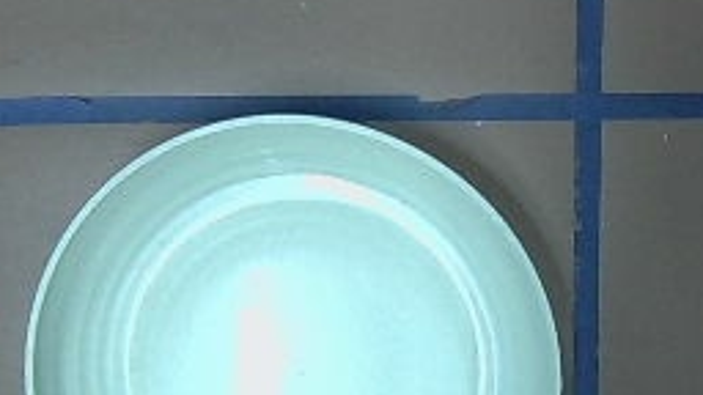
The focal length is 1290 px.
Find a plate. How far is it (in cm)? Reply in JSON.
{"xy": [295, 374], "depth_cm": 49.5}
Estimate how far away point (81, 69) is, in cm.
48.1
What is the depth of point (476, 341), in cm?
48.9
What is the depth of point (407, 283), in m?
0.488
